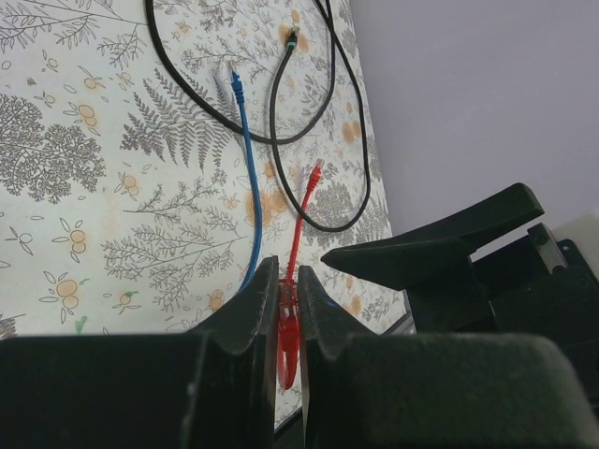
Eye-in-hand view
Find the distance between the point at <489, 212> and the camera.
about 20.4 cm
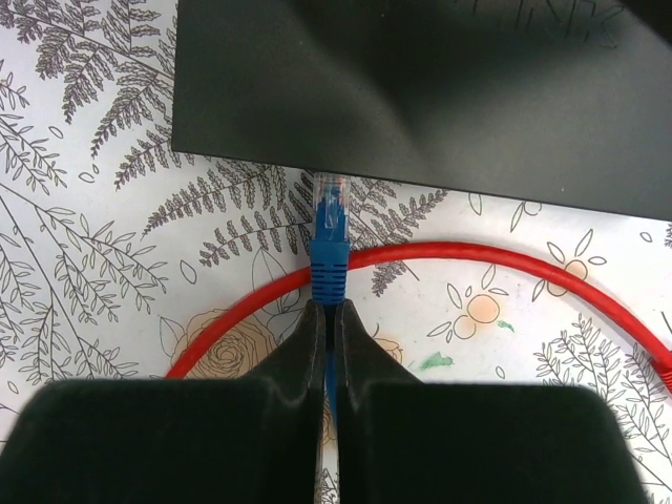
Find the distance between the point at <543, 246> and the camera.
about 15.1 cm
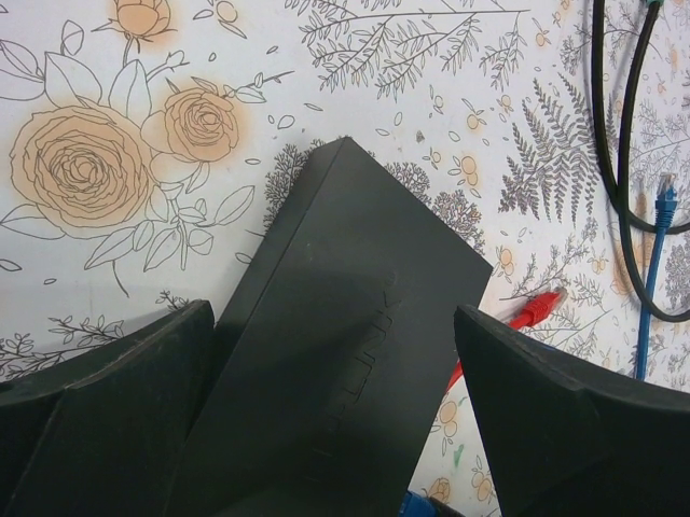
Find the distance between the point at <284, 113> and the camera.
about 16.8 cm
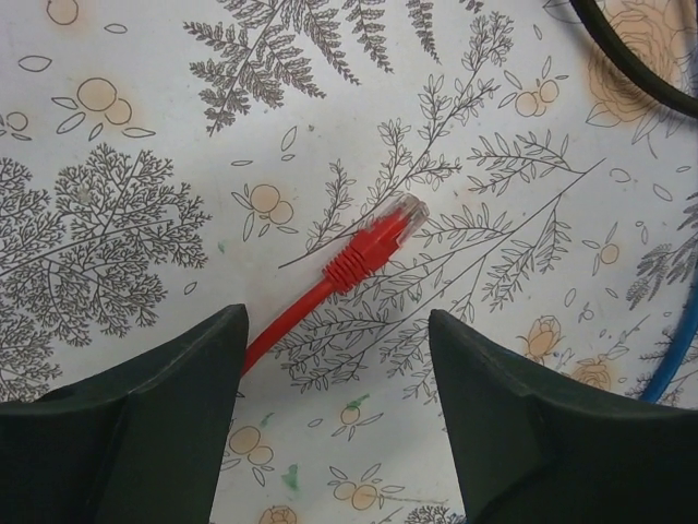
Find the distance between the point at <72, 179> and the camera.
about 13.5 cm
